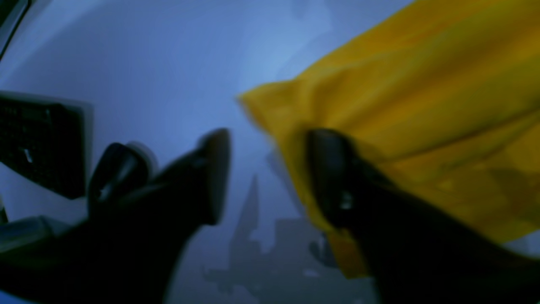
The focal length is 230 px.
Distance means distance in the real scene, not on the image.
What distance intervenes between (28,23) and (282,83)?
1.385ft

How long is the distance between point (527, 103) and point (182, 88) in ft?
0.84

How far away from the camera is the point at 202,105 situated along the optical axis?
22.2 centimetres

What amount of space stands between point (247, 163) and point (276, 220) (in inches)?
2.28

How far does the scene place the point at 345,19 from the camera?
0.16m

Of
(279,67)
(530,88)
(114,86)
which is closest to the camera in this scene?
(530,88)

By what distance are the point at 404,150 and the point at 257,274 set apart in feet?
0.56

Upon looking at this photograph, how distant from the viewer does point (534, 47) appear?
0.400ft

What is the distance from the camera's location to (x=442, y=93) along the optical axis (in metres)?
0.14

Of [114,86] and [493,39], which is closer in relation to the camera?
[493,39]

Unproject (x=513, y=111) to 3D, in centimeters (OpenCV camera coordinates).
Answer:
(13.1, -2.4, 12.4)

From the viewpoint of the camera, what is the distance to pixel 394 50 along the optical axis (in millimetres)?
151

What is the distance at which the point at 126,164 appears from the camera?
252 mm

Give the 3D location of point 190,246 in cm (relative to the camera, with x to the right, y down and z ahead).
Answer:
(-9.4, 10.2, 25.3)

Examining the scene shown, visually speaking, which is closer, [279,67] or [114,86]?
[279,67]

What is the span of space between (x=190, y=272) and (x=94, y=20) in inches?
12.47

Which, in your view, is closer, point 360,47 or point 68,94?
point 360,47

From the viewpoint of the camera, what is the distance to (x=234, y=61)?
0.20 metres

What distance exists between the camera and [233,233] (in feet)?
0.74

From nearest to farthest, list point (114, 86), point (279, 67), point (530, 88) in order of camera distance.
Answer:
point (530, 88) → point (279, 67) → point (114, 86)

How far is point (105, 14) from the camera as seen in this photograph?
260 millimetres

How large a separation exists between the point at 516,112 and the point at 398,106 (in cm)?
5.9

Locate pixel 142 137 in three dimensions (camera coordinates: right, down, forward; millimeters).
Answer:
(-150, -20, 261)
